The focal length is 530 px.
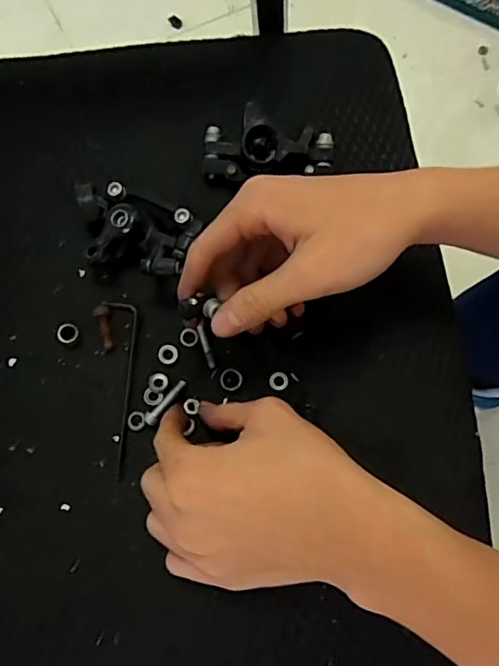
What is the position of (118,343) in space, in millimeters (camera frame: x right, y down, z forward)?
(-83, 7, 336)

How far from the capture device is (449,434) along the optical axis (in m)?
0.332

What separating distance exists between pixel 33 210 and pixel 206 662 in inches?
11.67

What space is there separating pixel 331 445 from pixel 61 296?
19.9 centimetres

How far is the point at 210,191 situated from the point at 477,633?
0.292 meters

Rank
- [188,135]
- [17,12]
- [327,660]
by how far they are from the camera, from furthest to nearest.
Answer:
[17,12] > [188,135] > [327,660]

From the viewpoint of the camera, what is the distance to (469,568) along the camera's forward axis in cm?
22.4

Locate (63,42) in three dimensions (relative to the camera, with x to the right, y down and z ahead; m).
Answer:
(-0.332, -0.518, 0.942)

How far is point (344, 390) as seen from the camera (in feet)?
1.090

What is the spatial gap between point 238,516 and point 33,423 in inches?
6.03

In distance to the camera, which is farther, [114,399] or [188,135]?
[188,135]

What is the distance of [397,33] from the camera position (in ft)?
3.163

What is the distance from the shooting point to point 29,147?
355 millimetres

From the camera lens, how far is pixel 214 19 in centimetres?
93.9

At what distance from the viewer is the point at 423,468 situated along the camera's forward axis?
1.067 ft

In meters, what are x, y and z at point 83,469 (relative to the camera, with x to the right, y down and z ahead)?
(-0.099, 0.081, 0.315)

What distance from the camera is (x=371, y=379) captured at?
1.090ft

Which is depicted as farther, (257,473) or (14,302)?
(14,302)

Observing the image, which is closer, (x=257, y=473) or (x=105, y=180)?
(x=257, y=473)

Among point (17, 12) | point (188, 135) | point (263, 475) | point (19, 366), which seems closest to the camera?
point (263, 475)

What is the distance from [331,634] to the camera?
11.68 inches

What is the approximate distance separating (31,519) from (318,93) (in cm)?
33.8

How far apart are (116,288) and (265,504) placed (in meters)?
0.178
